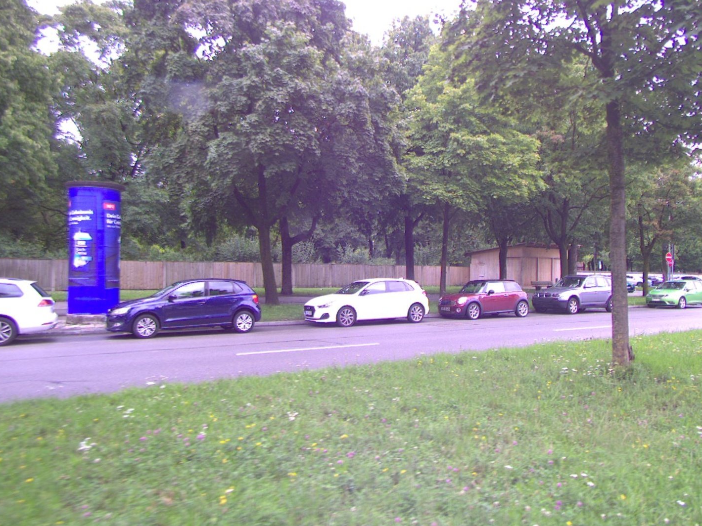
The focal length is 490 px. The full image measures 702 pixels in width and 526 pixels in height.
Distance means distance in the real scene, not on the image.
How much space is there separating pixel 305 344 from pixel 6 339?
682cm

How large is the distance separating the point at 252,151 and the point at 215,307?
4271 millimetres

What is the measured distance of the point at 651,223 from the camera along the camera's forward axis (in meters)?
29.0

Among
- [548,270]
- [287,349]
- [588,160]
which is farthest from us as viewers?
[548,270]

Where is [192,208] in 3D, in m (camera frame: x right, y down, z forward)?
(-7.10, -2.32, 22.00)

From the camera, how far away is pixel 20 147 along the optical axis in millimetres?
15467

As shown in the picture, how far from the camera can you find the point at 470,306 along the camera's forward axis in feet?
57.6

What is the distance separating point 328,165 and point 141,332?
24.4 ft

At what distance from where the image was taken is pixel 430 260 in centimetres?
4430

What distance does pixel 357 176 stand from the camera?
63.7ft

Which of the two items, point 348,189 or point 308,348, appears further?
point 348,189

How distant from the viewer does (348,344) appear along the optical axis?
975 centimetres

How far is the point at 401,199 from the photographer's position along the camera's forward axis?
969 inches

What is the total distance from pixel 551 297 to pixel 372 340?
12.9m

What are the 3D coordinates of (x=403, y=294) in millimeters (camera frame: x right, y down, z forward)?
(1743, 1014, 16126)

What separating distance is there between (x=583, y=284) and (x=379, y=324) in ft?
35.8

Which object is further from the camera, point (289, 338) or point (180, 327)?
point (180, 327)

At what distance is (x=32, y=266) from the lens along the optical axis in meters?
28.9

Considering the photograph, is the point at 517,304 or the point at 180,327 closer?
the point at 180,327

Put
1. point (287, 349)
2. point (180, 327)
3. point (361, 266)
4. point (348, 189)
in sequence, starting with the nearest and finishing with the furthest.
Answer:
point (287, 349)
point (180, 327)
point (348, 189)
point (361, 266)

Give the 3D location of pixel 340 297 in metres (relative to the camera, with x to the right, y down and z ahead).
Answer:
(-0.32, 1.04, 15.01)

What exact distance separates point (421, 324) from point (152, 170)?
1052cm

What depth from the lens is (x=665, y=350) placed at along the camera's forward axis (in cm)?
715
